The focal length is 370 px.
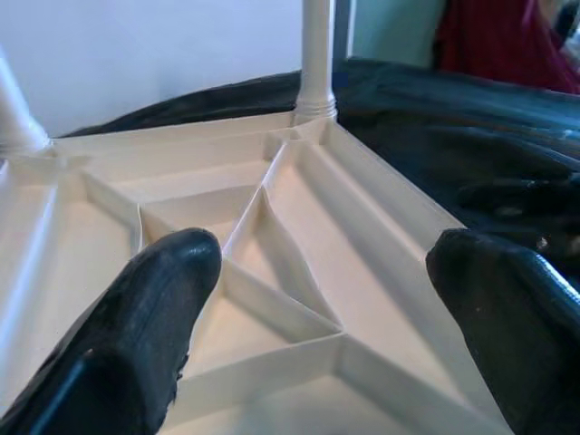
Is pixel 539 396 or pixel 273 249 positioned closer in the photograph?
pixel 539 396

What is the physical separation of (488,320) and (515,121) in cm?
58.2

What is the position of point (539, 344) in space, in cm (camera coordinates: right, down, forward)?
(4.3, 2.3, 6.4)

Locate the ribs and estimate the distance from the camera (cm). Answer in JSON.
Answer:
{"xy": [271, 236], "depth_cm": 29.0}

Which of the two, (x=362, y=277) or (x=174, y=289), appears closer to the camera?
(x=174, y=289)

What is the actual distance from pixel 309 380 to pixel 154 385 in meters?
0.148

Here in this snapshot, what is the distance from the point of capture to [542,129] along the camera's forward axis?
1.704 feet

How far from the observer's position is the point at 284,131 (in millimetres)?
412

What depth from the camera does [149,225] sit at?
266 mm

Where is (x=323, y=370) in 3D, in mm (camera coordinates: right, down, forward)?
(14, 83, 198)

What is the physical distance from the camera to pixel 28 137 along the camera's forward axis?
352mm

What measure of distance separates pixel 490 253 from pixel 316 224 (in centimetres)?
25.0

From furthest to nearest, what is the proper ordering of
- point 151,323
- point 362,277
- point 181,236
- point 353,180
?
point 353,180 → point 362,277 → point 181,236 → point 151,323

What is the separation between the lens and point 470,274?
0.280 feet

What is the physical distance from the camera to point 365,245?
0.964 feet

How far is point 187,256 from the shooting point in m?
0.083

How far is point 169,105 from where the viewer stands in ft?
1.757

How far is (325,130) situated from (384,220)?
185 mm
